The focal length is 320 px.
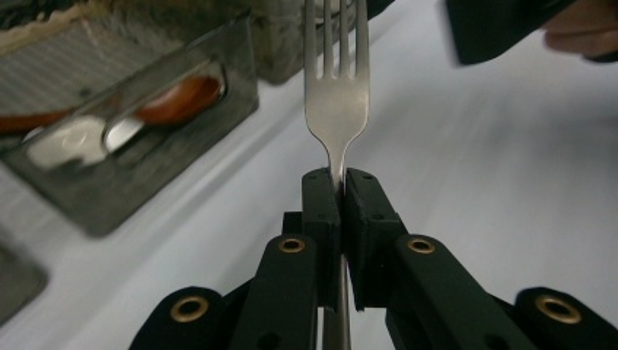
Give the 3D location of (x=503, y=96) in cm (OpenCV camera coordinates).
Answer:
(16.9, -6.8, 27.3)

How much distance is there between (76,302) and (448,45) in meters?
0.365

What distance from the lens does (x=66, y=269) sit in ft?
0.564

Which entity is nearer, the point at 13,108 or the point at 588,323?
the point at 588,323

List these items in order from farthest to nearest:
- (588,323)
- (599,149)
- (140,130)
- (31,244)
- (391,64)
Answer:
(391,64) > (599,149) > (140,130) > (31,244) > (588,323)

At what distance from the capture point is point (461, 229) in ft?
0.634

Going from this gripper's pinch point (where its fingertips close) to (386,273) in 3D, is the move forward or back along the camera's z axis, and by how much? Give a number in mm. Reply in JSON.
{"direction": "back", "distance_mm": 35}

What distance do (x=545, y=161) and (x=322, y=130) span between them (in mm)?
203

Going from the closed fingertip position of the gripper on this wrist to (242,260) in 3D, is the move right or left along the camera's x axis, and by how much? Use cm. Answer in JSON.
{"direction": "left", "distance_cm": 4.7}

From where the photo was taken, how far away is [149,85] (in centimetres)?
16.0

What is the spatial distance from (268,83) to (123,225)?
160 millimetres

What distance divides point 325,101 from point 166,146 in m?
0.117

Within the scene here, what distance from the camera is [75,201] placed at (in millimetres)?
157

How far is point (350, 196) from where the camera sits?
0.093 meters

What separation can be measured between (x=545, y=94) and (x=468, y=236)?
0.179 meters

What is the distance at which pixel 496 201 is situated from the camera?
20.6 cm

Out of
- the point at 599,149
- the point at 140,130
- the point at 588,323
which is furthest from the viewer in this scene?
the point at 599,149

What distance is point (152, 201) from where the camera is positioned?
199mm

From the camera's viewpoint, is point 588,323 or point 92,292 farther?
point 92,292

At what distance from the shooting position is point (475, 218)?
0.198 meters

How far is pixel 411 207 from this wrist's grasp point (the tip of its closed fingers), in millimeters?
106

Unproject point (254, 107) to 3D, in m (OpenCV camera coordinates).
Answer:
(-0.043, -0.053, 0.248)

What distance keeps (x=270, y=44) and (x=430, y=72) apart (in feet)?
0.497

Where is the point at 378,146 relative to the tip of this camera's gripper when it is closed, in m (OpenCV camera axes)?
(0.042, -0.028, 0.121)

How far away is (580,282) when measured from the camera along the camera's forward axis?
0.574 feet

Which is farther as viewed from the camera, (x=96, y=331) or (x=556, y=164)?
(x=556, y=164)

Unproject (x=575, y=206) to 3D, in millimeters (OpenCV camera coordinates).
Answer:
(174, 21, 206)
